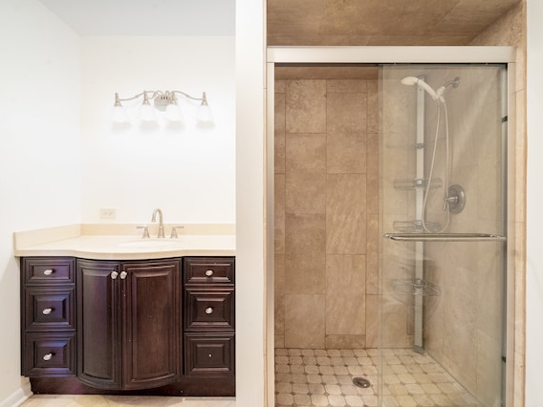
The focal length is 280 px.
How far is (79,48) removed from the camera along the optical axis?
2245 millimetres

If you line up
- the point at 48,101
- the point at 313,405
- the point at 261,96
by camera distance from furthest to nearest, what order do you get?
the point at 48,101
the point at 313,405
the point at 261,96

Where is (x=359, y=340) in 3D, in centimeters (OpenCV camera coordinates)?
(71, 109, 224)

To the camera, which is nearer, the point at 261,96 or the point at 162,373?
the point at 261,96

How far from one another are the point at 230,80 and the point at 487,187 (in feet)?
6.15

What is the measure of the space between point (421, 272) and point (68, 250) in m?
2.01

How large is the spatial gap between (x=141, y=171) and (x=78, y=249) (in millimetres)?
791

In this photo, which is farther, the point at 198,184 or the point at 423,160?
the point at 198,184

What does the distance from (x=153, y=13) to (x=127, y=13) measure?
185 millimetres

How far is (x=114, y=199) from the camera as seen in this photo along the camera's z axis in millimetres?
2274

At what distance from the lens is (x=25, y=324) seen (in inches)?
67.9

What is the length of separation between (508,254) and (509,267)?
0.06m

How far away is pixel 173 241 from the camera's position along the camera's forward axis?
83.1 inches

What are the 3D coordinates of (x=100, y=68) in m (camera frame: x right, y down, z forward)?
(-1.35, -1.07, 2.25)

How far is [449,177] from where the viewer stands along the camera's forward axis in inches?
56.7

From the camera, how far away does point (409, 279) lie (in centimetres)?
147

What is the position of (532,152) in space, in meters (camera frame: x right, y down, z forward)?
(1.20, -0.23, 1.28)

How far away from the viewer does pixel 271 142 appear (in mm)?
1326

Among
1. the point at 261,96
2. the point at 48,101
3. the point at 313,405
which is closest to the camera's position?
the point at 261,96

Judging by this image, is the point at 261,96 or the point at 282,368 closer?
the point at 261,96

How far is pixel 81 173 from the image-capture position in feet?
7.44

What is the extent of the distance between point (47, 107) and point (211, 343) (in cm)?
194

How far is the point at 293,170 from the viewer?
7.36 feet
